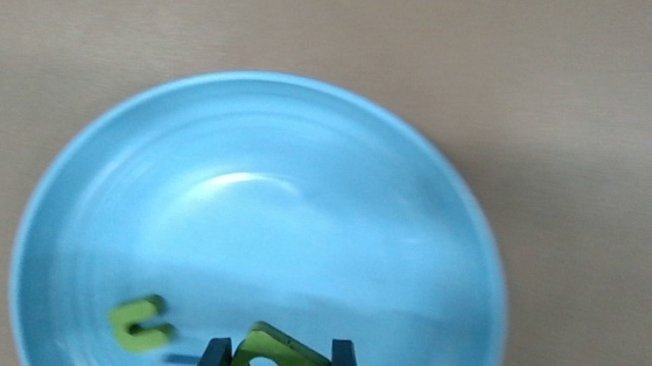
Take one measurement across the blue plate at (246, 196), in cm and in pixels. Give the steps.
Actual size ≈ 18.6 cm
Edges: (15, 243), (493, 243)
Size in the image = 493 - 15 = 478 px
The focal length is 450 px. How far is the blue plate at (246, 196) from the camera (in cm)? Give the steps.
Depth = focal length · actual size / size in the image = 450 · 18.6 / 478 = 17.5 cm
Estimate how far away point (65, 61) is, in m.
0.192
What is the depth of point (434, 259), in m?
0.191
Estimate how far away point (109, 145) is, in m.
0.178
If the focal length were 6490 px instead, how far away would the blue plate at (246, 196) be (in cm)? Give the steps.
Depth = focal length · actual size / size in the image = 6490 · 18.6 / 478 = 252.5 cm
